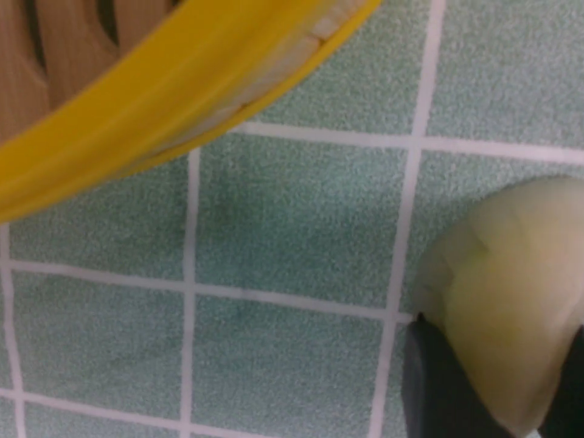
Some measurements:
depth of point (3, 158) 6.4 centimeters.
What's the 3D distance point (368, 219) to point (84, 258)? 7.2 centimeters.
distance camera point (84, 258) 13.9 centimeters.
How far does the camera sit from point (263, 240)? 13.0 centimeters.
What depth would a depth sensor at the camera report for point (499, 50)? 11.2 centimeters.
